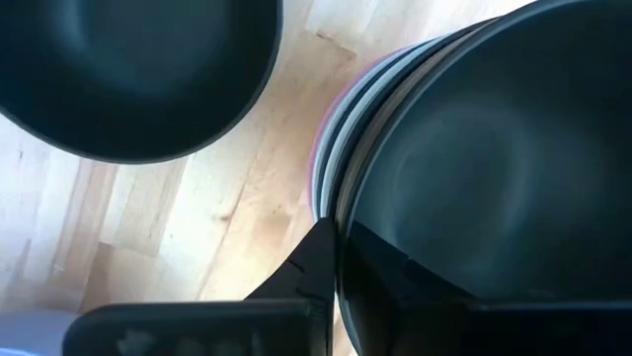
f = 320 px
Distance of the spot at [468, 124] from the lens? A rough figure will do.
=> 13 cm
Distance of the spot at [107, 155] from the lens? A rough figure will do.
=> 16 cm
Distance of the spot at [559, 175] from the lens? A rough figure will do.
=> 14 cm
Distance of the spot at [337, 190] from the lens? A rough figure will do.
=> 11 cm
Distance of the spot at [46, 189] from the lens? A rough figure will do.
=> 23 cm
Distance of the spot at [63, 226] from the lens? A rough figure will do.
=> 24 cm
